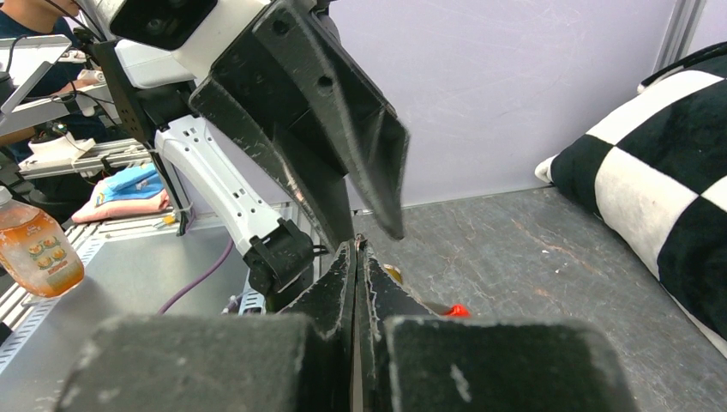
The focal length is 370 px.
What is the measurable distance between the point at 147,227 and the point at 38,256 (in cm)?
22.2

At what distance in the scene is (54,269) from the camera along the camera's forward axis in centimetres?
62.5

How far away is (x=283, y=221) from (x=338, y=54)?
347mm

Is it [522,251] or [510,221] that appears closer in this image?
[522,251]

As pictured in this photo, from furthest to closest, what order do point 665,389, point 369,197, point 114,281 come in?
1. point 114,281
2. point 665,389
3. point 369,197

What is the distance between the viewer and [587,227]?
2.157 ft

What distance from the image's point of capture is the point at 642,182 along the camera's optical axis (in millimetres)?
509

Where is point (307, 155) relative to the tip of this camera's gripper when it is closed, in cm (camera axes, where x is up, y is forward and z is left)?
(4.7, 6.9, 3.0)

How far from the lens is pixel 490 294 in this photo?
22.00 inches

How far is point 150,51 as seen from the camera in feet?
1.303

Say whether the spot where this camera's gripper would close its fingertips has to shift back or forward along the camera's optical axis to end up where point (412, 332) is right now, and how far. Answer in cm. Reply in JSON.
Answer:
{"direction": "back", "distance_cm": 11.7}

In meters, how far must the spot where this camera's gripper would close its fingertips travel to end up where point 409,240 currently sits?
0.543

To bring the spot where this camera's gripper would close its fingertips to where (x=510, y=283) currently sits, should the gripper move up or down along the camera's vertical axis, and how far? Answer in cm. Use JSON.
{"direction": "down", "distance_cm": 10.1}

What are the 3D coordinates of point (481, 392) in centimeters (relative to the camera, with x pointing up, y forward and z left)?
(-1.5, 2.9, -1.0)

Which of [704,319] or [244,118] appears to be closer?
[244,118]

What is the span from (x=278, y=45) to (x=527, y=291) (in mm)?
519

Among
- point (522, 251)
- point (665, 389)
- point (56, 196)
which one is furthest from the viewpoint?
point (56, 196)

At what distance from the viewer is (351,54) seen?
67.7cm

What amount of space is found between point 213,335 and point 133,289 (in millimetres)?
743

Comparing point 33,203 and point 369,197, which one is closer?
point 369,197

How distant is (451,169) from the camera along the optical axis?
0.828 m

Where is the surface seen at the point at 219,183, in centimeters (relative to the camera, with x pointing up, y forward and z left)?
(3.2, 48.7, 18.6)

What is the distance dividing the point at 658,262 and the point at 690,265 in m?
0.053

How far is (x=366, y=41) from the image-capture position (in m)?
0.666

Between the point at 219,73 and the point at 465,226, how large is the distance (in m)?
0.587

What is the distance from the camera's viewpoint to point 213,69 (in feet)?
0.616

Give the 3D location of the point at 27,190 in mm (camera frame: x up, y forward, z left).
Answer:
(55, 1234, 1121)
